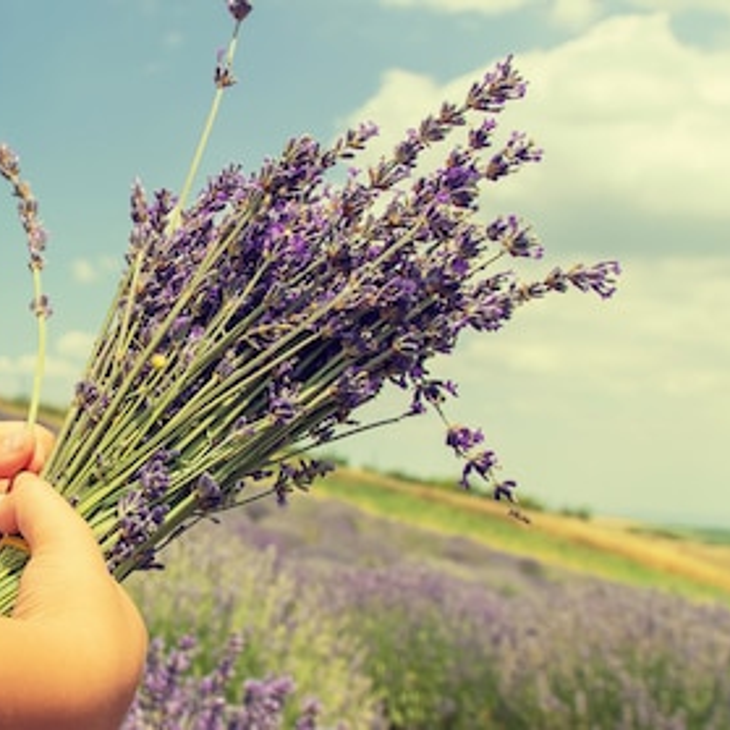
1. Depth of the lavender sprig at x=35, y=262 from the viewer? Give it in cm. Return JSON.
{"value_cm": 83.9}
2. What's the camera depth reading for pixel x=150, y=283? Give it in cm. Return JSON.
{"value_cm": 81.5}
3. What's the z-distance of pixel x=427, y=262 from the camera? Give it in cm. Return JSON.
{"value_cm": 78.3}
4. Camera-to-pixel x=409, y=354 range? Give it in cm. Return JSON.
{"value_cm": 77.9}
